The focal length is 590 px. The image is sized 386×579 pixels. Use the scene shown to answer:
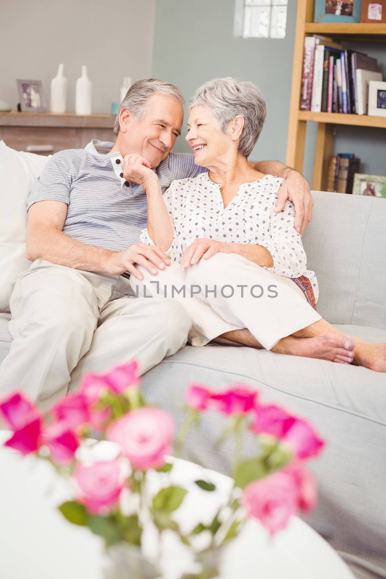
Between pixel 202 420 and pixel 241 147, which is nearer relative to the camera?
pixel 202 420

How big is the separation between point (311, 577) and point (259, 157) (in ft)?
11.1

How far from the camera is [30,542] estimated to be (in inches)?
28.7

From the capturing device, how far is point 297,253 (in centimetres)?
169

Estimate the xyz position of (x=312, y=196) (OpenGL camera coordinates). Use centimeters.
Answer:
(39, 30, -194)

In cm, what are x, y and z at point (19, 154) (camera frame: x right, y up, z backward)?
(-58, 45, -198)

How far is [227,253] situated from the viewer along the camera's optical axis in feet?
5.26

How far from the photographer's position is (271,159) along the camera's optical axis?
3.77m

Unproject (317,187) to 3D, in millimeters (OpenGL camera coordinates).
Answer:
(667, 547, -3174)

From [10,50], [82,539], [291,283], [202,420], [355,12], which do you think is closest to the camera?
[82,539]

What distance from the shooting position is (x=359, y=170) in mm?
3221

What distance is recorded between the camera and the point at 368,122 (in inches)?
110

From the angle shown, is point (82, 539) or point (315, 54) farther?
point (315, 54)

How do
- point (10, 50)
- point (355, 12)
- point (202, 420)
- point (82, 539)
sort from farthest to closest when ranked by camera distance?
point (10, 50)
point (355, 12)
point (202, 420)
point (82, 539)

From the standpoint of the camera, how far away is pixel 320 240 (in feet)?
6.21

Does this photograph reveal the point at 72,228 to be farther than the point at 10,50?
No

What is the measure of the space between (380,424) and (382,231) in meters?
0.78

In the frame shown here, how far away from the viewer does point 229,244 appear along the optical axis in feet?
5.37

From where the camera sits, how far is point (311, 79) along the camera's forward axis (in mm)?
2891

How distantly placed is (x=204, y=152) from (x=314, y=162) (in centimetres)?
166

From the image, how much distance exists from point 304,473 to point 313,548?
263 mm

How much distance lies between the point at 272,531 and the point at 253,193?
147cm

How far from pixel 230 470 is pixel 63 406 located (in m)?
0.90
